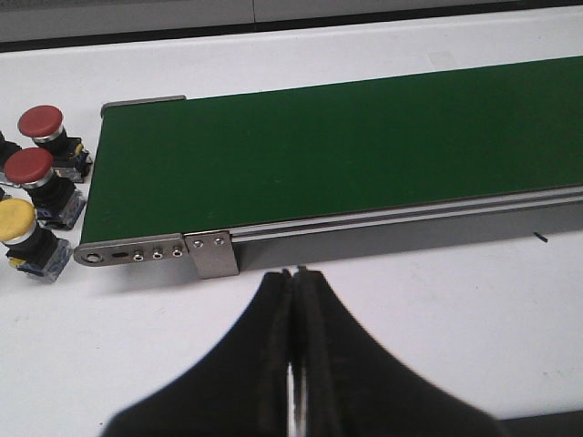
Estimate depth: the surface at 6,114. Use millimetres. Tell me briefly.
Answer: The camera is separated from the surface at 6,114 by 519 millimetres.
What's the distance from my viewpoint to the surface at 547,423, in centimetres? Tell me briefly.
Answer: The surface at 547,423 appears at a camera distance of 31.4 centimetres.
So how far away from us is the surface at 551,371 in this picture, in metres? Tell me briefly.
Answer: Relative to the camera, the surface at 551,371 sits at a depth of 0.335 metres.
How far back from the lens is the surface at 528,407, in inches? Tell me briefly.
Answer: The distance from the camera to the surface at 528,407 is 12.6 inches.
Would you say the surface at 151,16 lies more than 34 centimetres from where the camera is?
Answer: Yes.
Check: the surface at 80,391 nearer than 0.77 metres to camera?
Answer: Yes.
